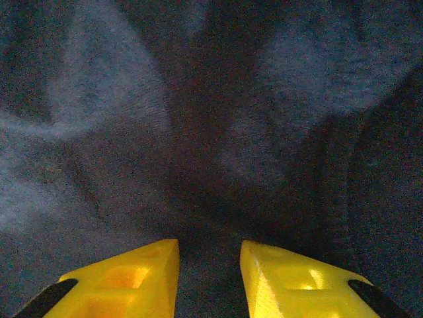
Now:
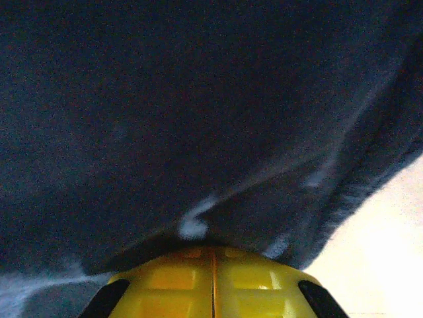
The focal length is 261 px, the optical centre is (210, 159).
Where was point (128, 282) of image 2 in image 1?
on the gripper
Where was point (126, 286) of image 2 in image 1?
on the gripper
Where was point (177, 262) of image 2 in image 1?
on the gripper
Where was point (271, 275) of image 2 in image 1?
on the gripper
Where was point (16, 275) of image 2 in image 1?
out of view
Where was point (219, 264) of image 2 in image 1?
on the gripper
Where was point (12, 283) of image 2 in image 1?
out of view
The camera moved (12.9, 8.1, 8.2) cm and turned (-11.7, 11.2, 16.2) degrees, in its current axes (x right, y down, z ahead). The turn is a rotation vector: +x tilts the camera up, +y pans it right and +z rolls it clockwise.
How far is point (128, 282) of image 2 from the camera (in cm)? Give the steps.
Match in image 1: it moves with the camera, so can't triangulate
Estimated depth ≈ 6.3 cm
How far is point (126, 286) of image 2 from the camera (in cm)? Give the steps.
Match in image 1: it moves with the camera, so can't triangulate
Estimated depth ≈ 6.1 cm
